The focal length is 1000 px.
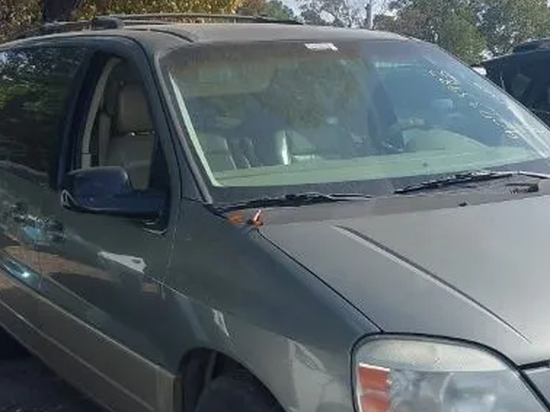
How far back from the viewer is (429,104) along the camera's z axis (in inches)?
168

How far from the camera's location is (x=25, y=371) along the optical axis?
5.89 m

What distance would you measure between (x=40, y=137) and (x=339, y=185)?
1771mm

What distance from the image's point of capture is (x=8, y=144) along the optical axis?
519 cm

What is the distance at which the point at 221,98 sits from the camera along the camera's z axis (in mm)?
3956

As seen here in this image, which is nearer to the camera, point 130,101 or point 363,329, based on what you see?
point 363,329

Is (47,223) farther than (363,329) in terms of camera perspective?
Yes

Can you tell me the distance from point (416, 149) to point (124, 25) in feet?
6.03

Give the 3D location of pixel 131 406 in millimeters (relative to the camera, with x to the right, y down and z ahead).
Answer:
(-566, 795, 3954)

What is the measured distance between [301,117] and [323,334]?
136 cm

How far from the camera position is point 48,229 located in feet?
14.9

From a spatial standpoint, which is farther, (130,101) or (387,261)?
(130,101)

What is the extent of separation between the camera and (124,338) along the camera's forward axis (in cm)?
389

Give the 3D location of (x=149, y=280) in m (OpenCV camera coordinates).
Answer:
(-0.46, 0.27, 3.67)

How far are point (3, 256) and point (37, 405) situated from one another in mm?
813

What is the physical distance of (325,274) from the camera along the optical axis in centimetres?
298

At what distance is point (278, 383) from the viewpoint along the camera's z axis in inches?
116

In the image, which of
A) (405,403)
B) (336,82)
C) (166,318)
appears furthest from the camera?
(336,82)

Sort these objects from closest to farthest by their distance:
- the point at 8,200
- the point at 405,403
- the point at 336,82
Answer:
the point at 405,403 → the point at 336,82 → the point at 8,200

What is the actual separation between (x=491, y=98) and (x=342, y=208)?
1.39 m

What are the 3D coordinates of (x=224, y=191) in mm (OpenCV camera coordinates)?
(-176, -50, 3550)

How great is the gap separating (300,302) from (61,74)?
2265 millimetres

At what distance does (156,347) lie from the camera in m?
3.64
